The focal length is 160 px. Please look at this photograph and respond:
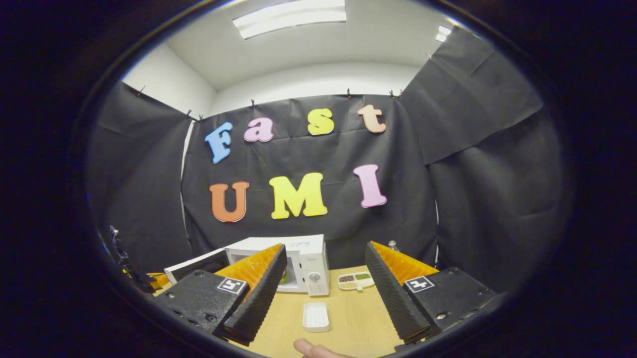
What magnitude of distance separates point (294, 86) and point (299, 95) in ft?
2.283

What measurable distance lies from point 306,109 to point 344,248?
1.152m

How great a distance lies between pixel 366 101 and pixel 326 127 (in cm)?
44.7

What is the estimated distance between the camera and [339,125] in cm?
107.7

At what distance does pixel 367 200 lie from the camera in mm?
950

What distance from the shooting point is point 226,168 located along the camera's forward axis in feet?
3.246

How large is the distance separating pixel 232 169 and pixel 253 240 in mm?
587

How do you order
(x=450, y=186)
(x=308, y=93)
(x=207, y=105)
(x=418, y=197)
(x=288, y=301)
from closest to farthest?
(x=288, y=301) < (x=450, y=186) < (x=418, y=197) < (x=308, y=93) < (x=207, y=105)

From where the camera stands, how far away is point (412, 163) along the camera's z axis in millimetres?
940

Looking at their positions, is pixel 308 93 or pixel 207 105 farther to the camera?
pixel 207 105

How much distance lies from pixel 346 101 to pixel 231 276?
1350mm

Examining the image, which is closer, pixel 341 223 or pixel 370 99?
pixel 341 223

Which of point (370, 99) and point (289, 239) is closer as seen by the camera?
point (289, 239)

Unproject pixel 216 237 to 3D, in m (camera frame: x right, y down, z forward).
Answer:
(-0.721, 0.438, 0.867)

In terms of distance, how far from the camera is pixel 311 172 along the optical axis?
3.359 ft

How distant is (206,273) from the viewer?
69 mm

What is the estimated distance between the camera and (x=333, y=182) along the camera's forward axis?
100.4 cm

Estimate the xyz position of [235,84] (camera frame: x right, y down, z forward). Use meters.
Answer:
(-1.332, -1.744, 1.759)

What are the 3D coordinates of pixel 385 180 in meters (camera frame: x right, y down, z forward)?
(0.422, -0.011, 0.958)

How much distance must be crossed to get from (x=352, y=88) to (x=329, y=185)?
3.307 ft

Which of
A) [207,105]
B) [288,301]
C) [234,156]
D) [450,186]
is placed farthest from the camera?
[207,105]

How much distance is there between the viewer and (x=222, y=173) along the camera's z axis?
38.53 inches

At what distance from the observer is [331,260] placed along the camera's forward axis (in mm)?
876
